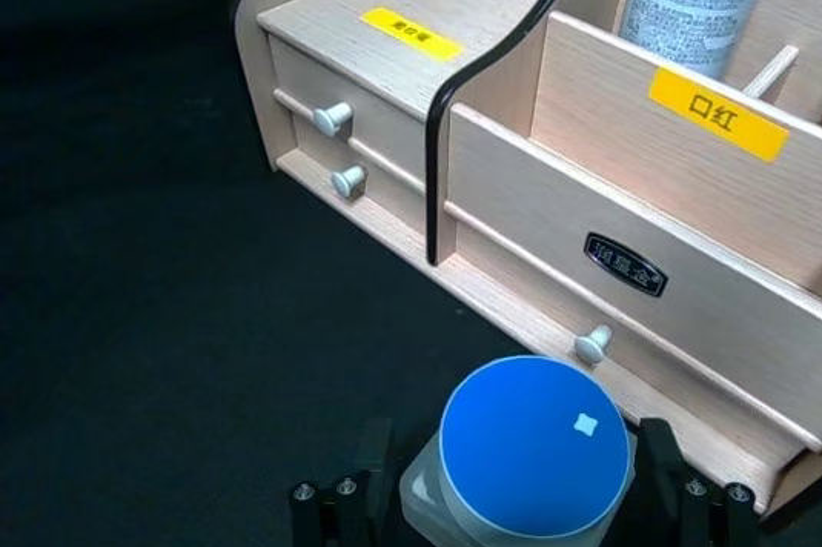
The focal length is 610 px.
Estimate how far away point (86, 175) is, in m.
0.301
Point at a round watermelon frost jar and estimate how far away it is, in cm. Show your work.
Location: (536, 447)
Opposite edges: (441, 419), (611, 521)
Span in pixels = √((611 - 441)² + (521 - 419)²) = 198 px
Real span ≈ 5.3 cm
Distance = focal length · real span / span in pixels = 610 · 5.3 / 198 = 16.3 cm
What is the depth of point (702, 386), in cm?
21.3
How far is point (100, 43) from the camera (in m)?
0.380
